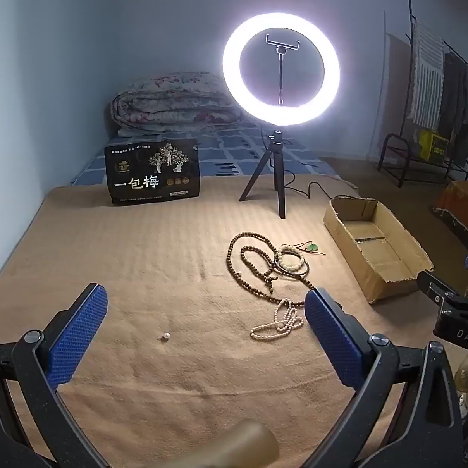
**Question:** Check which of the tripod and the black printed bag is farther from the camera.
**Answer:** It would be the black printed bag.

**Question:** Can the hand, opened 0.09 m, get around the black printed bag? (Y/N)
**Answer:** N.

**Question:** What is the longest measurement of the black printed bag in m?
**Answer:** 0.236 m or so.

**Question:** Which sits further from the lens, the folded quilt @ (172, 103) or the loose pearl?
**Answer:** It's the folded quilt.

